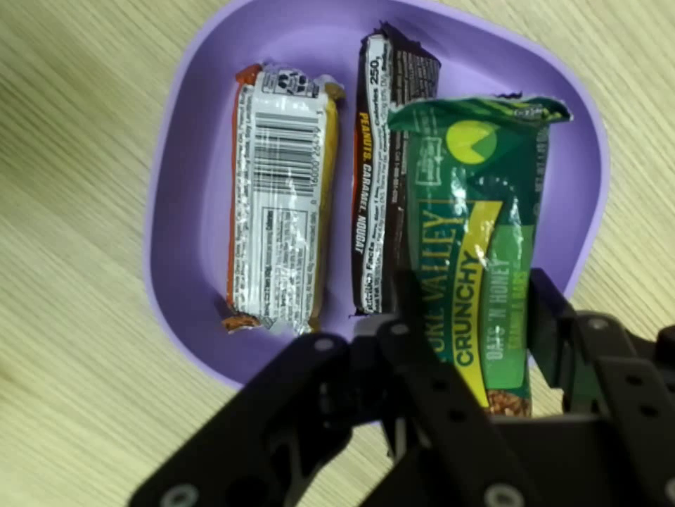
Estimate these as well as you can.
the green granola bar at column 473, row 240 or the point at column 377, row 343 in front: point at column 377, row 343
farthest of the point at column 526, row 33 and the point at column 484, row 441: point at column 526, row 33
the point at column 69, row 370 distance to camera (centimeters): 28.5
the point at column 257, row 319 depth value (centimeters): 25.0
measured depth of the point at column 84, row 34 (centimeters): 22.8
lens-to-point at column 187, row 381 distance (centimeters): 28.4
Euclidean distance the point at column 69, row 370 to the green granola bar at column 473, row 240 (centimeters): 23.7
